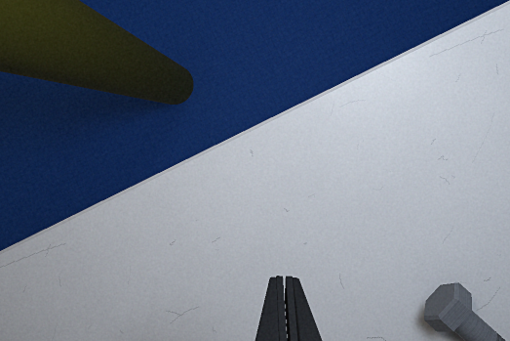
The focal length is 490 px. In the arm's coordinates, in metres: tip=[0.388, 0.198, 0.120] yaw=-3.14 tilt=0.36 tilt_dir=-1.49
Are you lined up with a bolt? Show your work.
Bolt: pixel (461, 319)
Going straight down, the gripper lands at: (278, 215)
Gap right in the picture ≈ 0.098 m
Gap up in the picture ≈ -0.047 m
Picture right, in the arm's axes = (cos(yaw), sin(yaw)) = (cos(-3.14), sin(-3.14)) = (-1.000, -0.002)
Picture up, in the arm's axes = (-sin(yaw), cos(yaw)) = (0.002, -1.000)
Move = gap right * picture right + gap up * picture up = 0.098 * (-1.000, -0.002) + (-0.047) * (0.002, -1.000) = (-0.098, 0.047) m
Target = tip + move = (0.388, 0.198) + (-0.098, 0.047) = (0.290, 0.245) m
Length of the move = sqrt((-0.098)^2 + 0.047^2) = 0.109 m
Lined up (within 0.02 m)? 0.109 >= 0.02, so no
